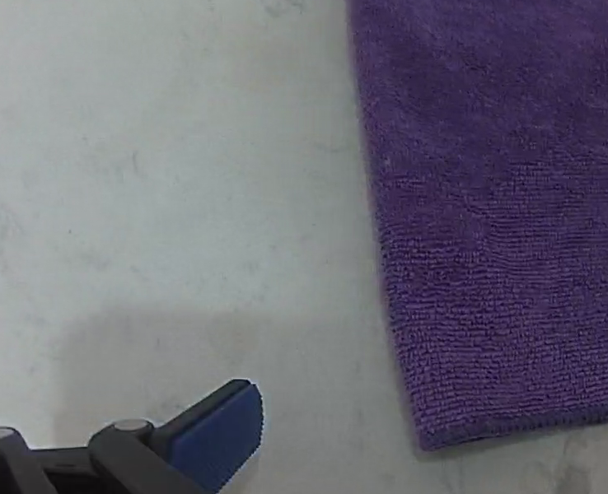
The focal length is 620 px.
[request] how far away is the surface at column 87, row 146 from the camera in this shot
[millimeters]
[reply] 200 mm
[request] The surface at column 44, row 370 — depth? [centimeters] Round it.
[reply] 17 cm
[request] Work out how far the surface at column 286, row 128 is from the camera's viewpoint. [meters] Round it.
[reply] 0.21 m
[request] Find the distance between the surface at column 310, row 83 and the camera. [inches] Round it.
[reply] 9 in
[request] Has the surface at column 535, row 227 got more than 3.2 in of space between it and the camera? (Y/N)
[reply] Y
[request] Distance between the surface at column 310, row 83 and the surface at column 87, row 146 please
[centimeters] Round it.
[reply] 8 cm
